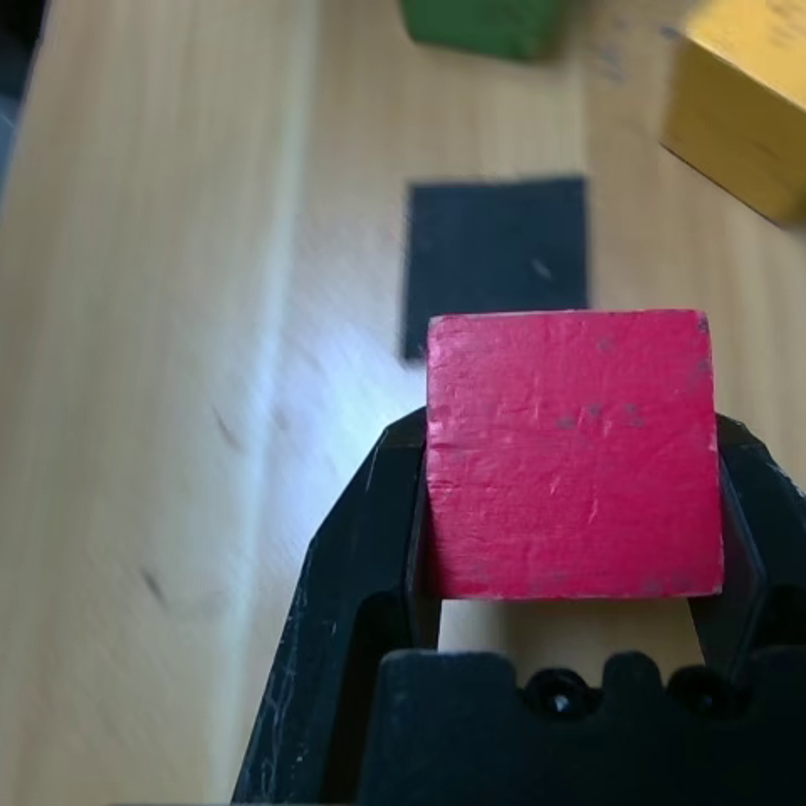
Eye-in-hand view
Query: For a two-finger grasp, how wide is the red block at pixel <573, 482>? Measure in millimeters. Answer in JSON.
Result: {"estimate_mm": 42}
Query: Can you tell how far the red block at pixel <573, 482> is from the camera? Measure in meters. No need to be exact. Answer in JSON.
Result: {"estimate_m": 0.10}
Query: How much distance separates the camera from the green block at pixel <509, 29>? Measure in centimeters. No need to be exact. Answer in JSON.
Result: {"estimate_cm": 18}
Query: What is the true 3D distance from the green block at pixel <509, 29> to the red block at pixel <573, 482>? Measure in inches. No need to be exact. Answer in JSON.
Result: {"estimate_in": 6}
